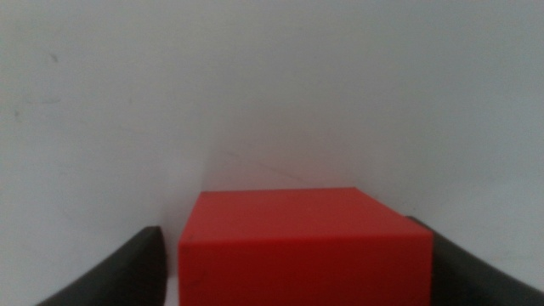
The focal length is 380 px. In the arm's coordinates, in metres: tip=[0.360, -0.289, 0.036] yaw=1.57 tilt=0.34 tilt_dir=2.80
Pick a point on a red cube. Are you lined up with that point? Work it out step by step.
Red cube: pixel (303, 246)
Spot straight below the gripper: (288, 247)
Gap right in the image ~ -0.002 m
Gap up in the image ~ 0.010 m
Image right, in the arm's axes = (cos(yaw), sin(yaw)) = (cos(1.57), sin(1.57)) = (0.001, 1.000)
Image up, in the arm's axes = (-sin(yaw), cos(yaw)) = (-1.000, 0.001)
Move = gap right * image right + gap up * image up = -0.002 * (0.001, 1.000) + 0.010 * (-1.000, 0.001) = (-0.010, -0.002) m
New position = tip + move = (0.360, -0.289) + (-0.010, -0.002) = (0.350, -0.291) m
Length of the move = sqrt((-0.010)**2 + (-0.002)**2) = 0.010 m
Lined up (within 0.02 m)? 0.010 < 0.02, so yes
